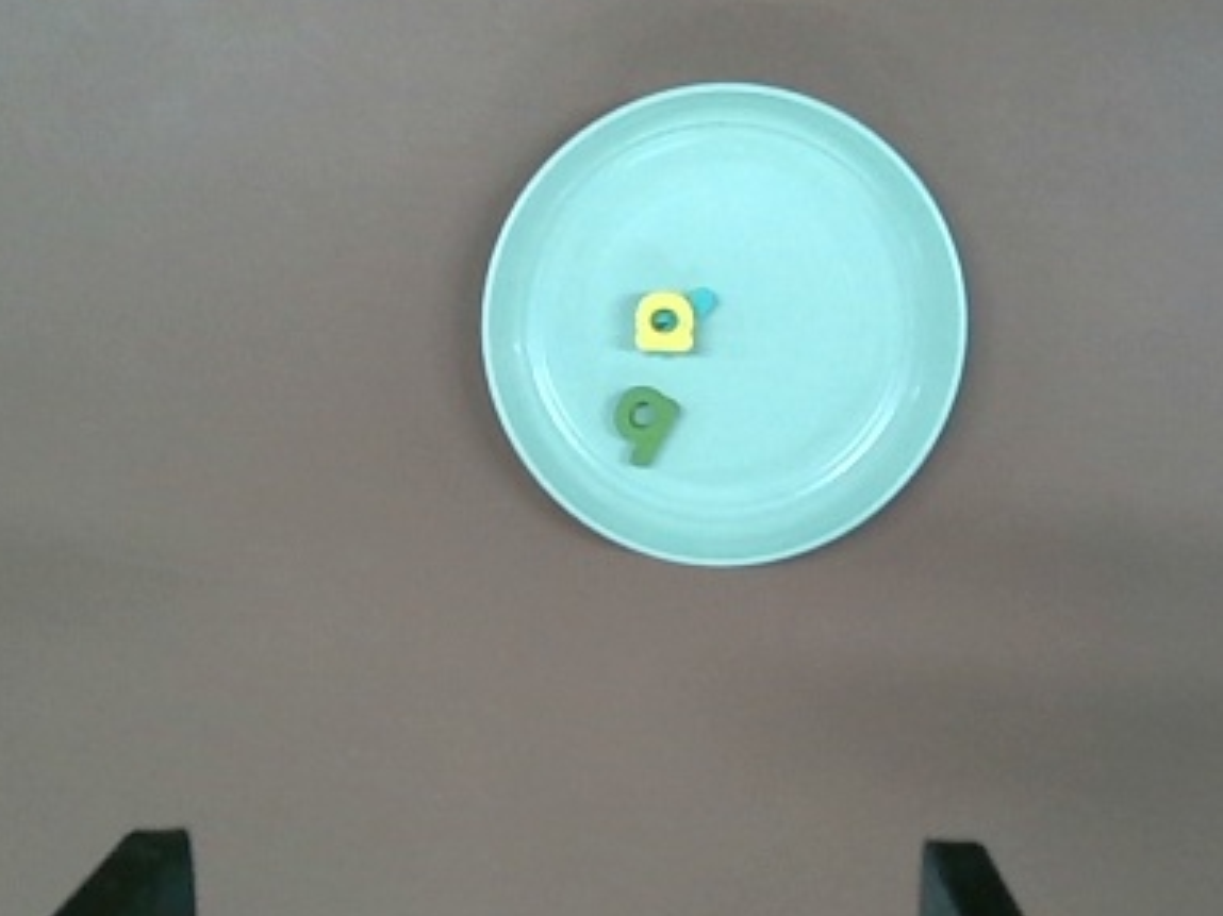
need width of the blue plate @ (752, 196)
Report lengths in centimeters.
19.9 centimeters

